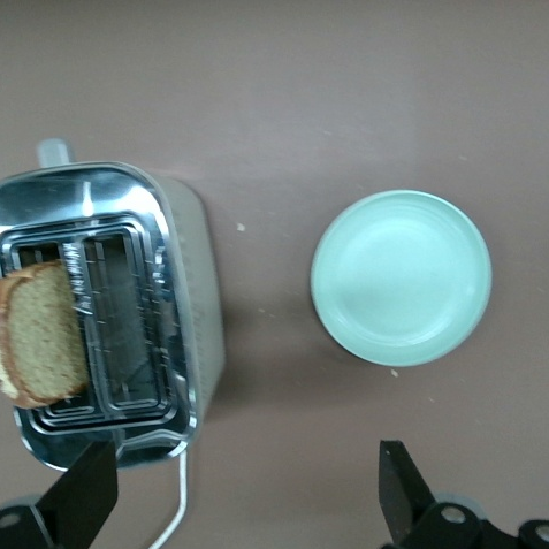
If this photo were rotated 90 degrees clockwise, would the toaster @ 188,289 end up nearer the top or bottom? top
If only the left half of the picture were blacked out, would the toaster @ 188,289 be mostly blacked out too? yes
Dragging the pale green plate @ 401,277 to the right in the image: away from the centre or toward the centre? away from the centre
